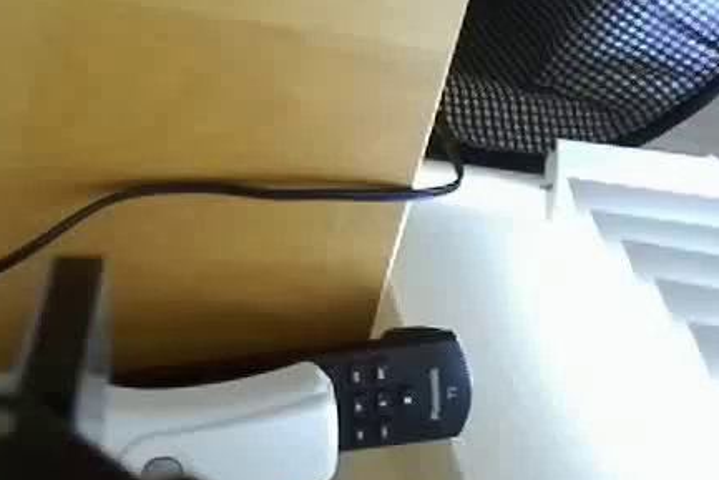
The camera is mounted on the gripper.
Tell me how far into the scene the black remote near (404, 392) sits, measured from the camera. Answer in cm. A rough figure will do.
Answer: 50 cm.
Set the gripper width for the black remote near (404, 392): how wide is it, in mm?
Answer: It measures about 58 mm.
